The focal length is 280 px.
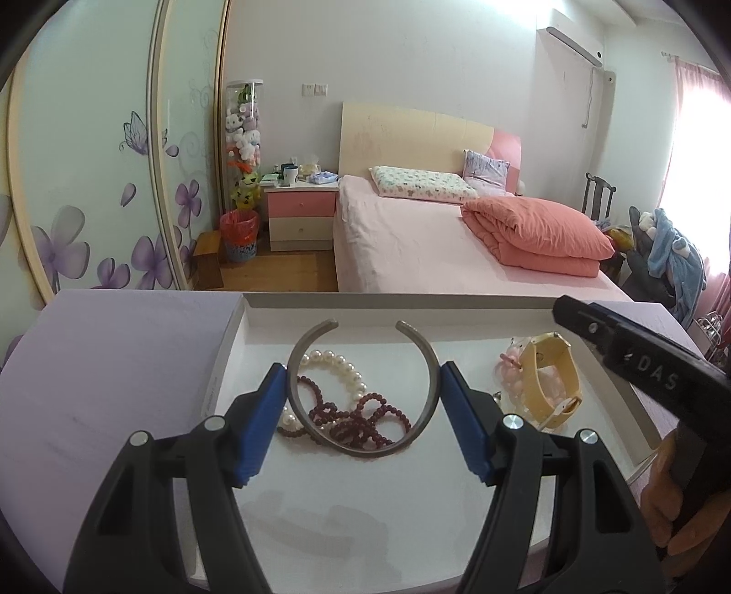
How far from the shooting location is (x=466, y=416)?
82mm

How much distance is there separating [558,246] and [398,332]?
110.3 cm

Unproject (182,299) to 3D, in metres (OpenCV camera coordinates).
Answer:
(-0.188, 0.001, 0.248)

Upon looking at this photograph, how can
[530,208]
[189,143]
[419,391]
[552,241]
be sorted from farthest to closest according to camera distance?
[189,143], [530,208], [552,241], [419,391]

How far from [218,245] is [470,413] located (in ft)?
5.356

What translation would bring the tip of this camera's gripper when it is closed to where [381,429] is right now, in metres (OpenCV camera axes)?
(0.011, 0.048, 0.034)

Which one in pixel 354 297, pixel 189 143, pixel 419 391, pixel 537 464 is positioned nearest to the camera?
pixel 537 464

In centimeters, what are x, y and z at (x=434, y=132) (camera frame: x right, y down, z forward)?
(50.6, -120.5, 173.7)

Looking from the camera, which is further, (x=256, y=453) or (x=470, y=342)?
(x=470, y=342)

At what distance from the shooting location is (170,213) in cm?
109.3

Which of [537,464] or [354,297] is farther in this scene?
[354,297]

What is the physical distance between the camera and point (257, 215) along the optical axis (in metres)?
1.647

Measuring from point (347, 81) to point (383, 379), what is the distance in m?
2.034

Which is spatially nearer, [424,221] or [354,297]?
[354,297]

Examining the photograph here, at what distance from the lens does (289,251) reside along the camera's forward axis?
183.5 cm

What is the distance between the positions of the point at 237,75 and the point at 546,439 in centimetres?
222.9

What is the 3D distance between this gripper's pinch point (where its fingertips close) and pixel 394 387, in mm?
74

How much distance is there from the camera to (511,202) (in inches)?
43.95

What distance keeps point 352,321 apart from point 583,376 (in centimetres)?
23.6

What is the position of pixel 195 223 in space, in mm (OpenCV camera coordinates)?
(-1014, -452, 1423)

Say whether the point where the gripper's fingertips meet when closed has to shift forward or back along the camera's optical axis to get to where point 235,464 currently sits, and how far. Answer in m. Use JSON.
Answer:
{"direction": "back", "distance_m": 0.069}

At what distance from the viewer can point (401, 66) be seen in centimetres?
147.0

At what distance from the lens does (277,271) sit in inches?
64.44

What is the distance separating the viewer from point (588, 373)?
0.205 m

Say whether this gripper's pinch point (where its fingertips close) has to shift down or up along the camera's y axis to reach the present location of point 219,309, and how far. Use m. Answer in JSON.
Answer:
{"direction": "up", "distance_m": 0.025}

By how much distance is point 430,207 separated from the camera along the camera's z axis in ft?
4.950

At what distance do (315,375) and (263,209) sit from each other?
1.833m
